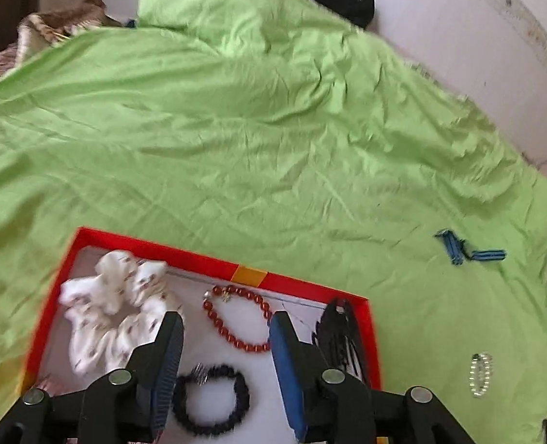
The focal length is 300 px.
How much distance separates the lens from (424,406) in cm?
6.5

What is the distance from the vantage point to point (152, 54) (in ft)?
1.195

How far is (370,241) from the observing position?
0.364 m

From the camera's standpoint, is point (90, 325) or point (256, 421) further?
point (256, 421)

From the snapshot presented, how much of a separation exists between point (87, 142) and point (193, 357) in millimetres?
232

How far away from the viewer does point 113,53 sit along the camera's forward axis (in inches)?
13.52

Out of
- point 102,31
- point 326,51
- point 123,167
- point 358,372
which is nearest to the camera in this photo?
point 358,372

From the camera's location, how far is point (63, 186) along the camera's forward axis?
8.42 inches

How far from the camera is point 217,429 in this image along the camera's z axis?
0.534 feet

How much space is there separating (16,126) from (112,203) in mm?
173

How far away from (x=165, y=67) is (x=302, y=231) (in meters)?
0.288

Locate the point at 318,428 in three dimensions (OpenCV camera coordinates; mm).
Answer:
(14, 52, 62)

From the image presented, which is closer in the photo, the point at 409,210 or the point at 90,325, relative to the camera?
the point at 90,325

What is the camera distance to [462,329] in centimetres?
35.8

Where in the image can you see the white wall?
[472,17]

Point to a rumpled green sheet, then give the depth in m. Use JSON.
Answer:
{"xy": [230, 152], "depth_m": 0.348}

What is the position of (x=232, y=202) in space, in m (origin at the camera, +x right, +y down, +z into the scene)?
(-0.042, -0.020, 0.303)

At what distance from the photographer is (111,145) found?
266mm

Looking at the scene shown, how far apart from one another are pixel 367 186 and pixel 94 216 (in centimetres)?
36.7
